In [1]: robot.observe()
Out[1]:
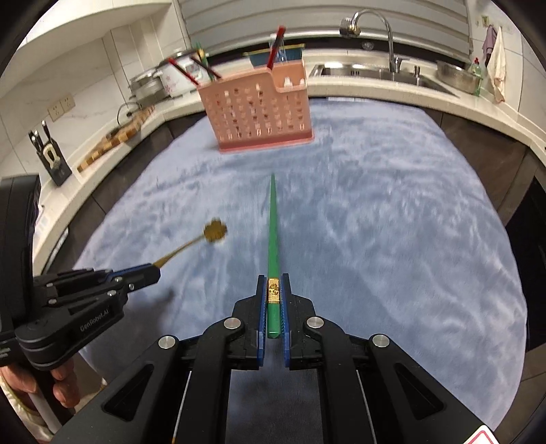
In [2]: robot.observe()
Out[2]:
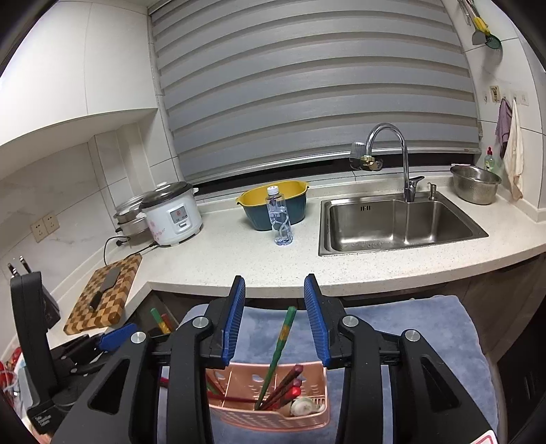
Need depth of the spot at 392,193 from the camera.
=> approx. 84.3 centimeters
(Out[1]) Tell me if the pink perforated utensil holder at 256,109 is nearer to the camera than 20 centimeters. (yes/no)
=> no
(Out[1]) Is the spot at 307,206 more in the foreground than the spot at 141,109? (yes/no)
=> yes
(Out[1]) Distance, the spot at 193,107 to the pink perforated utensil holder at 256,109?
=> approx. 48.0 centimeters
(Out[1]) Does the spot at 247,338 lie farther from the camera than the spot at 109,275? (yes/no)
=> no
